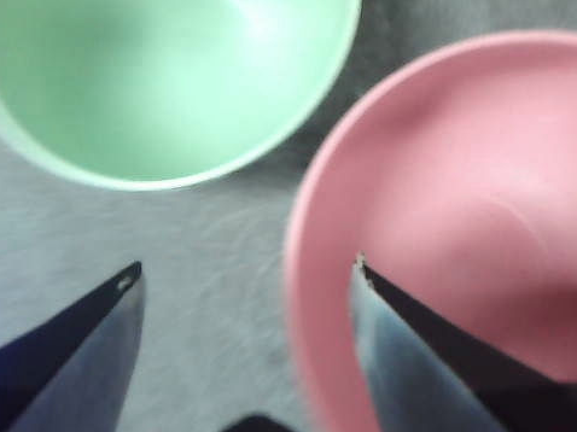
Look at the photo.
- Please say distance from gripper finger tip until the green bowl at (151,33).
- around 17.3 cm
